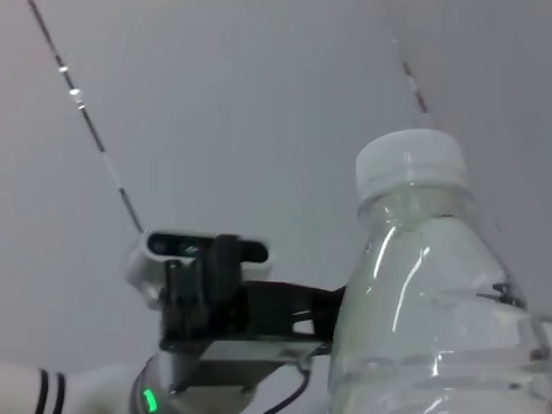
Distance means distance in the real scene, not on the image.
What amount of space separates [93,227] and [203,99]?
20.3cm

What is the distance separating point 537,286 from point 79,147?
1.909 ft

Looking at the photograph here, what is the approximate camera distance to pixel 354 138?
35.91 inches

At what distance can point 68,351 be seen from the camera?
0.829m

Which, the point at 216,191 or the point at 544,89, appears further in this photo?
the point at 216,191

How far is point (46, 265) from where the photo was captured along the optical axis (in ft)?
2.701

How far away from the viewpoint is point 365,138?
915 millimetres

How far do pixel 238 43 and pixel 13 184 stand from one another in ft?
1.035

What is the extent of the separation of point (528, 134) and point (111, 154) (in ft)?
1.552

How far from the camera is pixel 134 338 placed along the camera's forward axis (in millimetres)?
848

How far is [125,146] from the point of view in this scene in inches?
33.33

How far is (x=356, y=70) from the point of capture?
0.911 m

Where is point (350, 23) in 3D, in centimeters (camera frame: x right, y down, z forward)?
(9.6, -23.5, 90.9)

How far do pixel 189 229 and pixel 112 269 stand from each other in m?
0.103

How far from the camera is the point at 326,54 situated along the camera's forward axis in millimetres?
902

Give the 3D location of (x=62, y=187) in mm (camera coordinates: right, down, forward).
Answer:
(-249, -23, 828)

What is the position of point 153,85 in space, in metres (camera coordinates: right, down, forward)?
(-0.147, -0.146, 0.852)

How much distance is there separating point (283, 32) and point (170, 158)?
8.36 inches

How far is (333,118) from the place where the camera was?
2.970 feet

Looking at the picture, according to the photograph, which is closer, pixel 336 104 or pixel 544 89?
pixel 544 89
